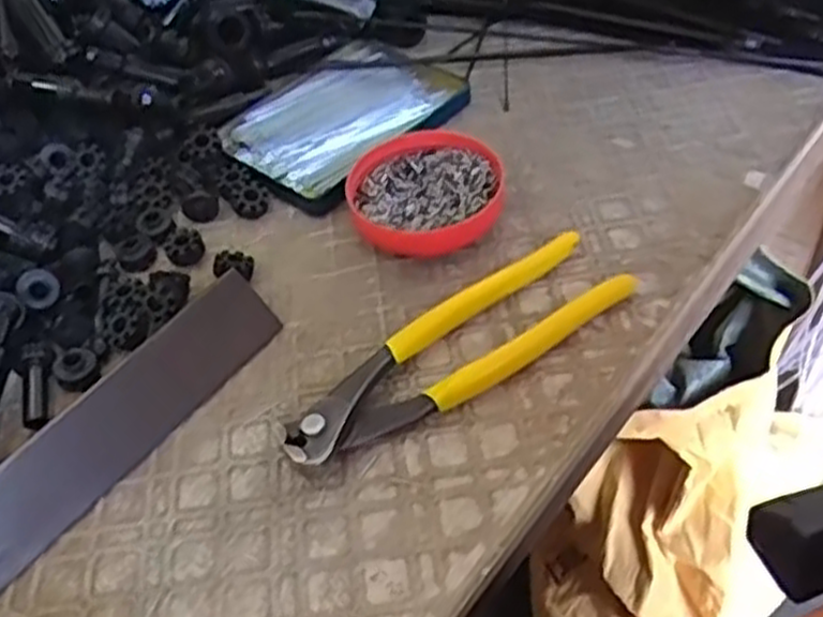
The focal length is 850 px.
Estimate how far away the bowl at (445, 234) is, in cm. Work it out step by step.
Opposite edges: (345, 193), (505, 193)
Actual size across the view ≈ 8.0 cm
Size in pixels = 505 - 345 = 160 px
Distance from the camera = focal length * actual size / size in pixels = 850 * 8.0 / 160 = 42.5 cm
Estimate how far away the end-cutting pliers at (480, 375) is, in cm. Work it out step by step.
Opposite edges: (301, 464), (618, 275)
Actual size across the view ≈ 15.9 cm
Size in pixels = sqrt((618 - 301)^2 + (464 - 275)^2) = 369 px
Distance from the camera = focal length * actual size / size in pixels = 850 * 15.9 / 369 = 36.6 cm
